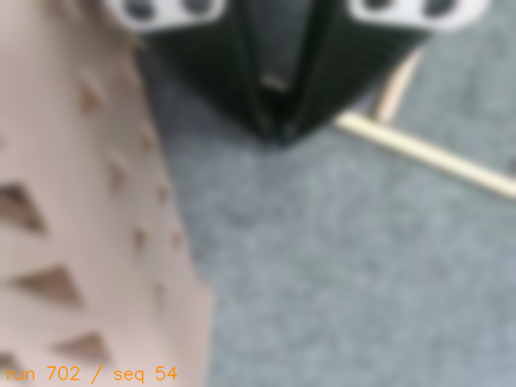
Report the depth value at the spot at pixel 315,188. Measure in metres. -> The estimated depth of the spot at pixel 315,188 from the camera is 0.137 m.
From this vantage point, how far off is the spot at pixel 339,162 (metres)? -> The distance from the camera to the spot at pixel 339,162 is 0.133 m.
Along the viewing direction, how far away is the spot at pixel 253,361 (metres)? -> Measured from the camera, the spot at pixel 253,361 is 0.169 m away.
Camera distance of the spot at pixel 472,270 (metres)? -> The photo places the spot at pixel 472,270 at a depth of 0.154 m.
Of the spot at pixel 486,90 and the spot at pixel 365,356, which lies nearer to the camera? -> Of the spot at pixel 486,90 and the spot at pixel 365,356, the lower depth value goes to the spot at pixel 486,90.
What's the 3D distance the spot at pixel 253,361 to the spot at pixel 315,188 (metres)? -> The actual distance between the spot at pixel 253,361 and the spot at pixel 315,188 is close to 0.089 m.
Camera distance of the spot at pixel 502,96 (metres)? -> Looking through the camera, the spot at pixel 502,96 is about 0.126 m away.
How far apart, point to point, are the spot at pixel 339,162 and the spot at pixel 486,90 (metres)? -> A string stretched from the spot at pixel 339,162 to the spot at pixel 486,90 would measure 0.055 m.
